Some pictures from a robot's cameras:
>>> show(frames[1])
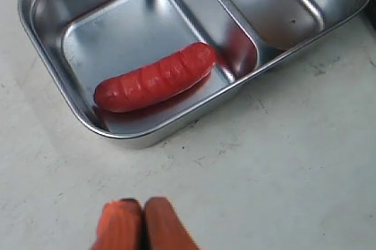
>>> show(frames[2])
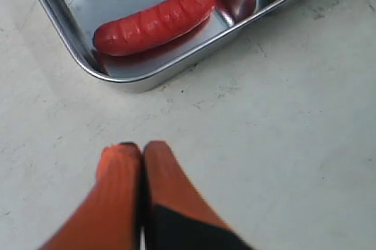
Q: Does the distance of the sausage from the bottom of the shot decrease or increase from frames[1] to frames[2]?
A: Increase
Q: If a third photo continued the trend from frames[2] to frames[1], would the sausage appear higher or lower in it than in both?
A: Lower
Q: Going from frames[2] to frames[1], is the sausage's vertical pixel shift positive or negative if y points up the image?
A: Negative
